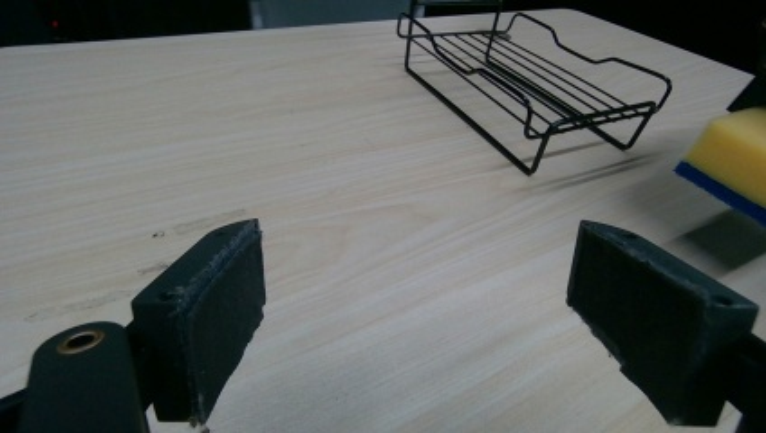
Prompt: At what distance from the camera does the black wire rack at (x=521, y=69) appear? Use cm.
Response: 43.5cm.

